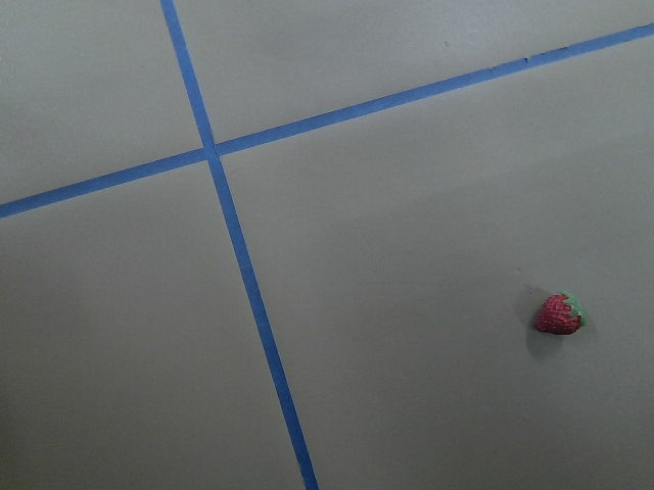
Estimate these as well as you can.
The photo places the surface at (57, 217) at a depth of 14.2 in.
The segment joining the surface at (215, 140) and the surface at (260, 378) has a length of 7.4 in.
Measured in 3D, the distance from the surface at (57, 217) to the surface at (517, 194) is 14.2 in.
